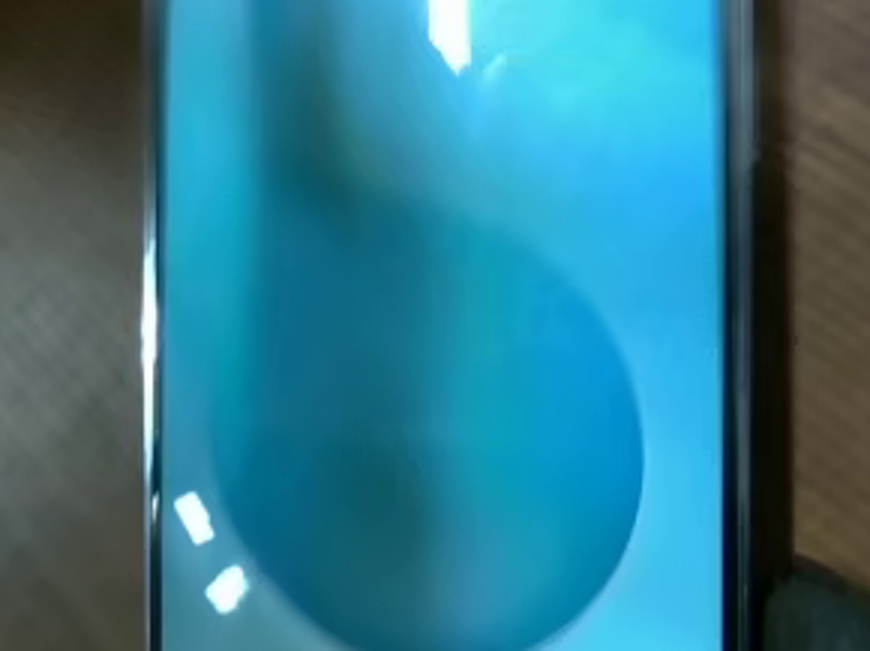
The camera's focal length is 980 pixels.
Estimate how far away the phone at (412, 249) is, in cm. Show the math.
Real size ≈ 6.8 cm
Edges: (148, 249), (748, 249)
Apparent size = 748 − 148 = 600 px
Depth = focal length × real size / apparent size = 980 × 6.8 / 600 = 11.1 cm
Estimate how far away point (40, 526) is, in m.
0.139
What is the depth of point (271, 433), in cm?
11.3
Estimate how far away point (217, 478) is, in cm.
11.6
